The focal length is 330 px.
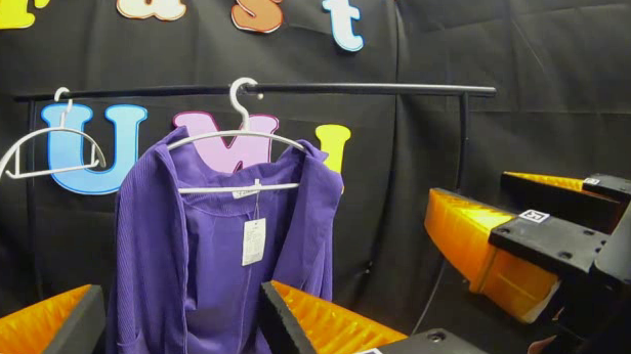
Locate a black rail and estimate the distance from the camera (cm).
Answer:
(346, 89), 48.0 cm

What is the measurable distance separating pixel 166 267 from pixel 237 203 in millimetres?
174

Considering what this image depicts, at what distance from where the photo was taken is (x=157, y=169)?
0.388 metres

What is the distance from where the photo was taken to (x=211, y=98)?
0.931m

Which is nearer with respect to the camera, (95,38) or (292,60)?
(95,38)

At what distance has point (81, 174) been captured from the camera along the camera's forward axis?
0.749m

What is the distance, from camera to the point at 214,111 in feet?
3.076

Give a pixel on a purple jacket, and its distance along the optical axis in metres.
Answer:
(203, 262), 0.480 metres

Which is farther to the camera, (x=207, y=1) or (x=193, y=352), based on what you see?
(x=207, y=1)

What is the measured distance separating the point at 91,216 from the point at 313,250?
0.670 m

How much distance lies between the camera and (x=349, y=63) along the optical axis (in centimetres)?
119.8

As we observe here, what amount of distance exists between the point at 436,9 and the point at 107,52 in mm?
1286

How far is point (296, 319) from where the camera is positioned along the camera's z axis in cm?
12.5

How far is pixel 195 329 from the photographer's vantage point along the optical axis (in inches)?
19.85

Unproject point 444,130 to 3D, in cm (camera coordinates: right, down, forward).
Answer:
(49.6, -16.9, 116.2)

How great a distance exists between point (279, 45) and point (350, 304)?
1245 millimetres

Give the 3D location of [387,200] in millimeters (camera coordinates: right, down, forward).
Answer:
(305, 111, 1345)

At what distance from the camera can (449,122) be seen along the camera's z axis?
1.140 m

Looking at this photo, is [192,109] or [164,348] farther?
[192,109]

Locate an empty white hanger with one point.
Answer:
[39,155]
